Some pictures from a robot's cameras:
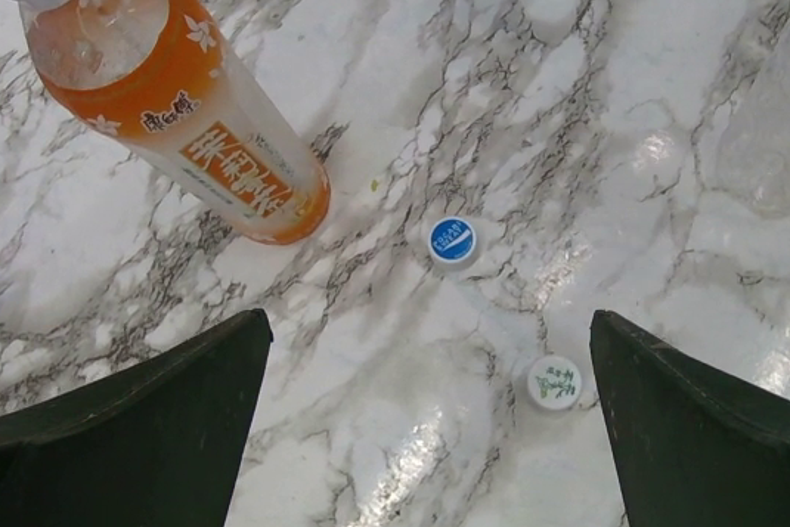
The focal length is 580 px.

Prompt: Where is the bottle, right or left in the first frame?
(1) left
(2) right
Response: 1

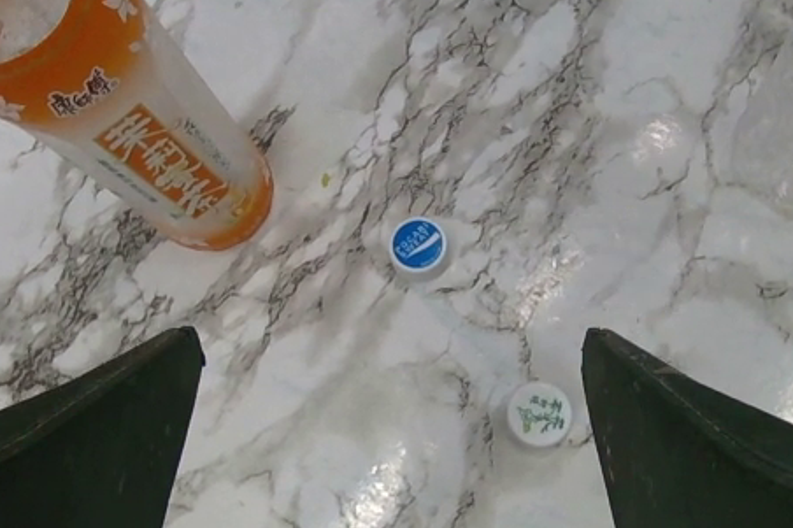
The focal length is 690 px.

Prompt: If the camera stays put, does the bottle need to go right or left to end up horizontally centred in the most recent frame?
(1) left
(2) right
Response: 2

